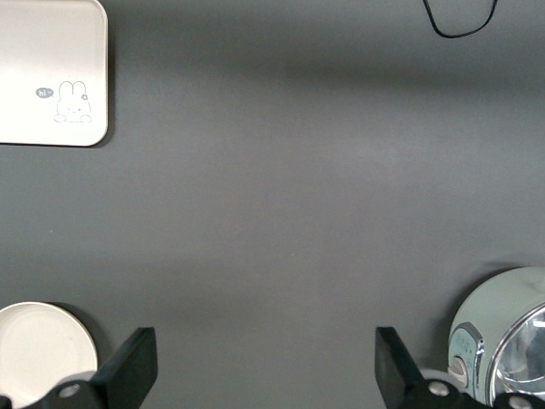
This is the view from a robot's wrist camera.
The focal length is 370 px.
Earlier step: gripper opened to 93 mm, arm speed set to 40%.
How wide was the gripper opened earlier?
The gripper was opened to 93 mm.
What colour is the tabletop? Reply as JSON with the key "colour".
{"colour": "grey"}
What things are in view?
A pale rectangular tray-like item with a bunny drawing, a round white dish, a pale green appliance with a clear part, a black cable and two dark gripper fingers on a grey surface.
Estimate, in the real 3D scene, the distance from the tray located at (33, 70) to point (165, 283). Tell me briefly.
Taking depth into account, the tray located at (33, 70) and point (165, 283) are 0.385m apart.
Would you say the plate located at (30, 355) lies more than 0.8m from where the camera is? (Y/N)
N
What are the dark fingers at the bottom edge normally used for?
Gripping and picking up objects
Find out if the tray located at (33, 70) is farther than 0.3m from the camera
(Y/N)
Y
